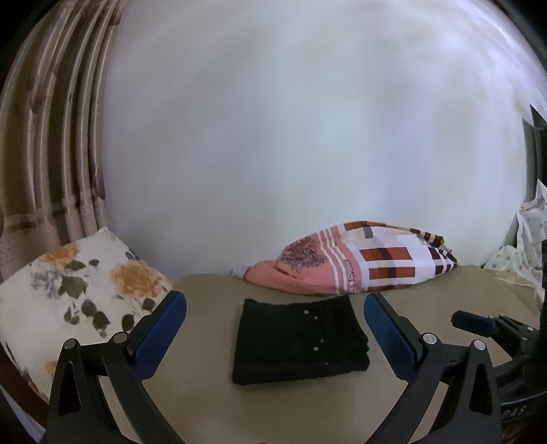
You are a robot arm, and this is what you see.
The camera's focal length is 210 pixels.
(1) For this image, determine the depth of the surface at column 134, row 89. (in centimetres)
Solution: 64.9
(2) For this image, determine the depth of the surface at column 334, row 387. (in centimetres)
Solution: 31.5
(3) For this image, determine the depth of the surface at column 240, row 165. (in centimetres)
Solution: 74.6
(4) For this image, determine the depth of the surface at column 329, row 269. (in centimetres)
Solution: 60.6
(5) For this image, determine the depth of the surface at column 275, row 86. (in centimetres)
Solution: 63.6
(6) For this image, determine the depth of the surface at column 213, row 89. (in centimetres)
Solution: 65.1
(7) How far does the surface at column 334, row 387 sit from the surface at column 134, row 89 in centimetres?
Solution: 127.0
(8) Please determine how far apart the surface at column 226, row 240 and the surface at column 275, row 86 are. (in centimetres)
Solution: 62.8
